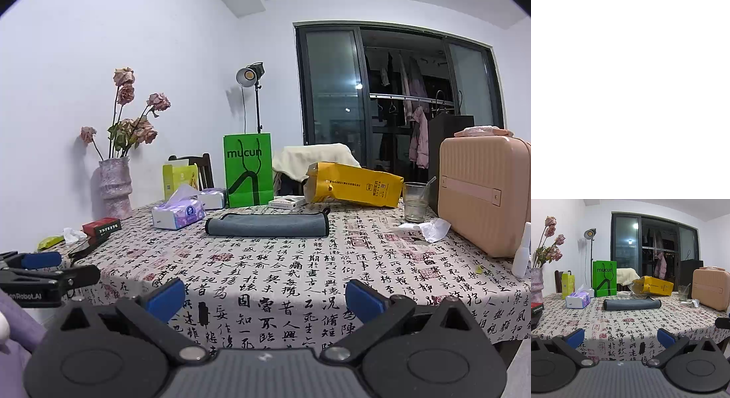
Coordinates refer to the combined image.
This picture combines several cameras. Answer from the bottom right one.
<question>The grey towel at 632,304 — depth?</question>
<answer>Roughly 561 mm from the viewpoint.</answer>
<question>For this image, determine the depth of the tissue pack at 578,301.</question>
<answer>Maybe 526 mm.</answer>
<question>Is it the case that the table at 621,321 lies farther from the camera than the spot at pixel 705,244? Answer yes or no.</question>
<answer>No.</answer>
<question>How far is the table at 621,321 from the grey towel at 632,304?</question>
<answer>Straight line: 158 mm.</answer>
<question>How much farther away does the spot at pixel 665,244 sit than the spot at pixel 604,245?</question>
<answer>Roughly 1594 mm farther from the camera.</answer>
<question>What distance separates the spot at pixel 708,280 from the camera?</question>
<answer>Looks like 593 mm.</answer>
